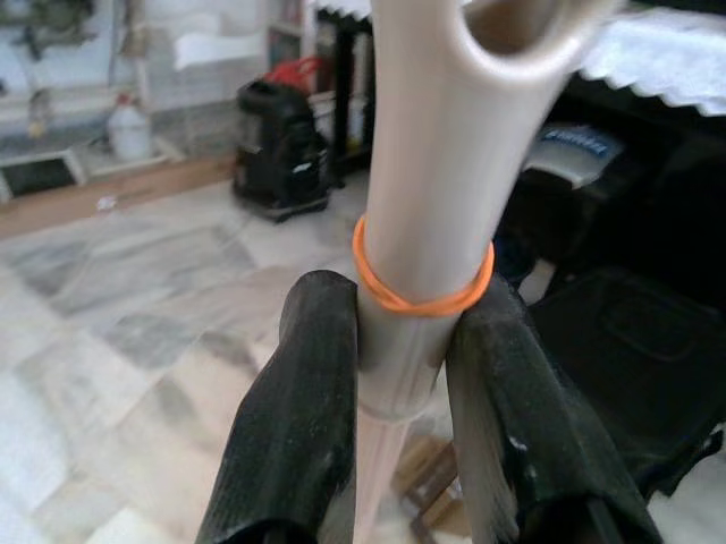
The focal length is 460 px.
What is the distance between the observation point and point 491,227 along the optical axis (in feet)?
0.23

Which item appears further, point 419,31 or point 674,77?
point 674,77

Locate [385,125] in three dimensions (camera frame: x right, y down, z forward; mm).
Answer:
(3, -21, 65)

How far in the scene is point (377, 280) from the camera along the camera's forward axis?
0.249 feet

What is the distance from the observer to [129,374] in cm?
105.9

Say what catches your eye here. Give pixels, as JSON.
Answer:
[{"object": "orange rubber band", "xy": [423, 308]}]

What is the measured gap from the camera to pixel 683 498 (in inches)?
38.06

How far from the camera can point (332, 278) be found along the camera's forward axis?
90 millimetres

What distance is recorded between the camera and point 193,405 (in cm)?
101.1

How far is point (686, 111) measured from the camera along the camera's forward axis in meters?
0.91

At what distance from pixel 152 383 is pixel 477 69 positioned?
1137 millimetres

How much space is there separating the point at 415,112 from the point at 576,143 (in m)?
1.15

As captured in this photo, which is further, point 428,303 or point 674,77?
point 674,77

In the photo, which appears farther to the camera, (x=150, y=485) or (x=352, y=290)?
(x=150, y=485)

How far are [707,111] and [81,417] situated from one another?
1.40 m

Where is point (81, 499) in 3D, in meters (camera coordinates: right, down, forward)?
(-0.523, 0.421, 0.851)

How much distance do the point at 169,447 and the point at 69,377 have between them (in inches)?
12.19

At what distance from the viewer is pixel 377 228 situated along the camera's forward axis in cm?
7.1
